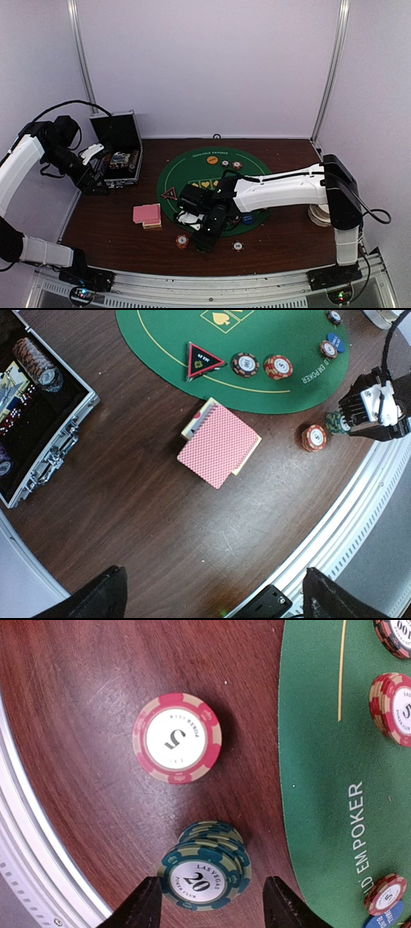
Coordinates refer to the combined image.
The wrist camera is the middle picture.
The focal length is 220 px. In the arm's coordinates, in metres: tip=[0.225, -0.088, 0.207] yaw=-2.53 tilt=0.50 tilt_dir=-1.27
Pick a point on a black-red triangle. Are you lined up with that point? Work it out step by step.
Black-red triangle: pixel (204, 360)
Going straight down, the gripper lands at: (189, 515)
Error right in the picture ~ 0.017 m
Error up in the picture ~ 0.223 m
Picture right, in the arm's axes = (cos(yaw), sin(yaw)) = (cos(-2.53), sin(-2.53)) = (-0.819, -0.574)
Picture up, in the arm's axes = (-sin(yaw), cos(yaw)) = (0.574, -0.819)
Move = error right * picture right + error up * picture up = 0.017 * (-0.819, -0.574) + 0.223 * (0.574, -0.819) = (0.114, -0.192) m
New position = tip + move = (0.225, -0.088) + (0.114, -0.192) = (0.339, -0.280) m
Length of the move = sqrt(0.114**2 + (-0.192)**2) = 0.223 m
Lined up (within 0.02 m)? 0.223 >= 0.02, so no
